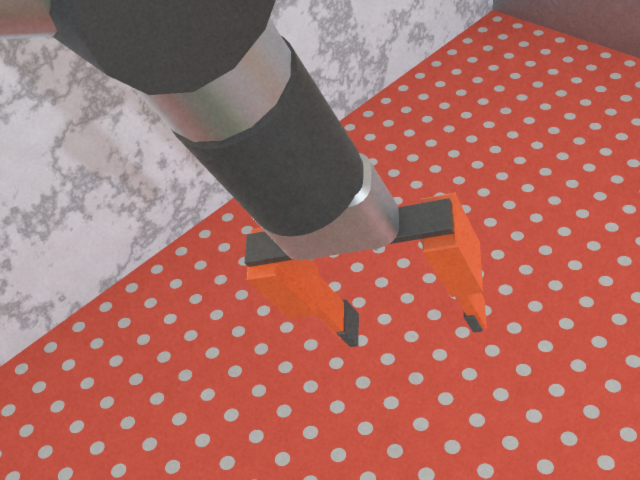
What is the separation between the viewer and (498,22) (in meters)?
1.20

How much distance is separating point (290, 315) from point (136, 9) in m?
0.26

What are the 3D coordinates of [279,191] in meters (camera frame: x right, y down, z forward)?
(-0.016, -0.019, 0.319)

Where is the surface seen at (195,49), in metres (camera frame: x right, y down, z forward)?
(-0.037, -0.056, 0.238)

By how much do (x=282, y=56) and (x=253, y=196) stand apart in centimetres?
6.1

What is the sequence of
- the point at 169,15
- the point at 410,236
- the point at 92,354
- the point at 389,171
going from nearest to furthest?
the point at 169,15 → the point at 410,236 → the point at 92,354 → the point at 389,171

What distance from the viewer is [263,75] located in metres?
0.28

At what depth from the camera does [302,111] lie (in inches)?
11.83

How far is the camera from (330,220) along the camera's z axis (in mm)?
344

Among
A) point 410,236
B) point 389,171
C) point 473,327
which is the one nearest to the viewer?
point 410,236

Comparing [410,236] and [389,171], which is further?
[389,171]

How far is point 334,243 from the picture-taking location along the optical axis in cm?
38.3

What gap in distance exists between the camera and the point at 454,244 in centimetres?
38.0

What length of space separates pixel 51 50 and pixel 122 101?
97 mm

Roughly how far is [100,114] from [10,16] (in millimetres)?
603

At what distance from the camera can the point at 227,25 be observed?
9.53 inches

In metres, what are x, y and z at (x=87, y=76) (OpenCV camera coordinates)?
(-0.221, -0.155, 0.769)

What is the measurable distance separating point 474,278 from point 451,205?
0.144 ft

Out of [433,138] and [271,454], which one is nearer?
[271,454]

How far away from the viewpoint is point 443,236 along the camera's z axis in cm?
38.4

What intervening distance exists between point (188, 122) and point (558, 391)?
1.830 ft

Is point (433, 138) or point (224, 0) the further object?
point (433, 138)

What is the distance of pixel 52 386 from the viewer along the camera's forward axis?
32.26 inches
